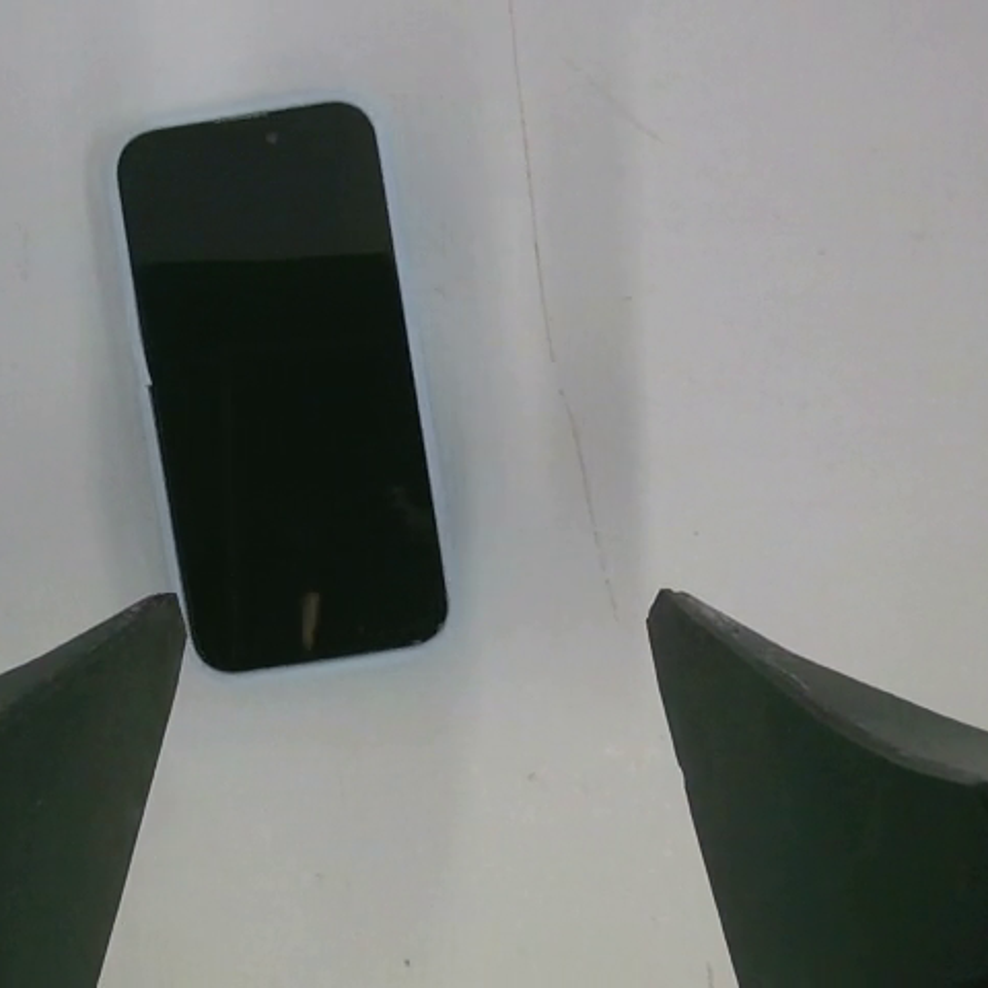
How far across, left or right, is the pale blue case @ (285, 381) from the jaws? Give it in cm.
3.4 centimeters to the left.
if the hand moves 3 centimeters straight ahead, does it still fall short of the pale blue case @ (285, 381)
Yes.
